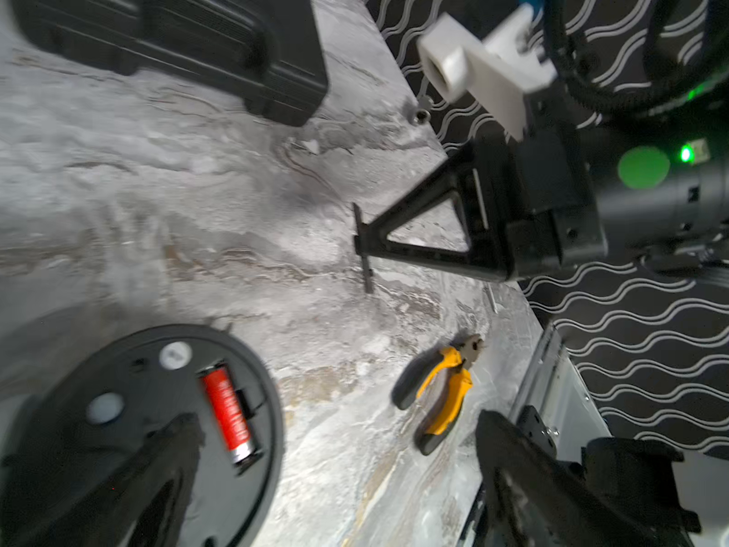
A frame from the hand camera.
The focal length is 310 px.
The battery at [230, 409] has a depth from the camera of 167 millimeters.
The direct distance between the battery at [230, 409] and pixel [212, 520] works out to 46 millimeters.
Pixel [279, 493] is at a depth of 219 millimeters.
